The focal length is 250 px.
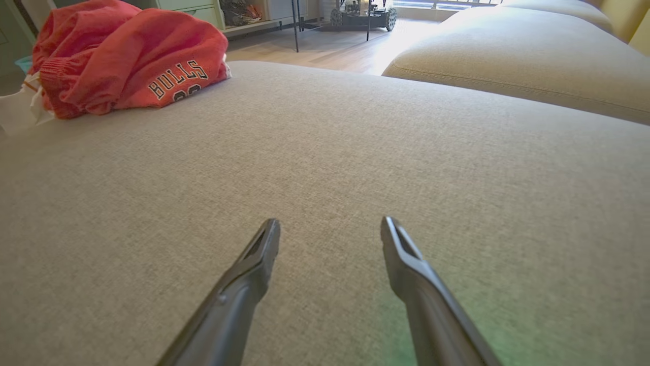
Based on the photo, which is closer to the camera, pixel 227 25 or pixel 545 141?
pixel 545 141

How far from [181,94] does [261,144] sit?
15.0 cm

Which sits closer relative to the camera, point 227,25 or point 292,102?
point 292,102

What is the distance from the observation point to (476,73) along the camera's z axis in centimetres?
45.0

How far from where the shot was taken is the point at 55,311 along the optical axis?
4.33 inches

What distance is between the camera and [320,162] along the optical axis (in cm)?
16.4

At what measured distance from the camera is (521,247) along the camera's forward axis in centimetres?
10.9

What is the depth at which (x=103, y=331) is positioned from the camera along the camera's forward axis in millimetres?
101

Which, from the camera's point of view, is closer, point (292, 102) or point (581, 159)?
point (581, 159)

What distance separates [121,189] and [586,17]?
6.411 feet

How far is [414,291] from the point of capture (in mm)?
74

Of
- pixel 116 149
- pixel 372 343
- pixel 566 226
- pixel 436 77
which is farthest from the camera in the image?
pixel 436 77

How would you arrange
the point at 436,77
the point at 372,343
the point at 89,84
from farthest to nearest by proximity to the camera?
the point at 436,77
the point at 89,84
the point at 372,343

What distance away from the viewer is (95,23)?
0.27 metres

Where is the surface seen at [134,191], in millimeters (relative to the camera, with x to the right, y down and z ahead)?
(-122, -7, 159)

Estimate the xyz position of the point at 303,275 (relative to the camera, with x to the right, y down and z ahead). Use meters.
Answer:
(-0.009, 0.031, 0.108)

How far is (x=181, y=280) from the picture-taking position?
0.368 ft

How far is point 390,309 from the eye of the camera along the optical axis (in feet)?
0.31

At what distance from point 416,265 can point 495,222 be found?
6.9cm

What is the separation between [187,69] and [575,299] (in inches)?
13.89

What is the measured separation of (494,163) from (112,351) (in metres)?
0.21

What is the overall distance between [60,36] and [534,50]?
2.551 feet

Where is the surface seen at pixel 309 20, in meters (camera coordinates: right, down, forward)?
(-0.182, -2.053, 2.777)
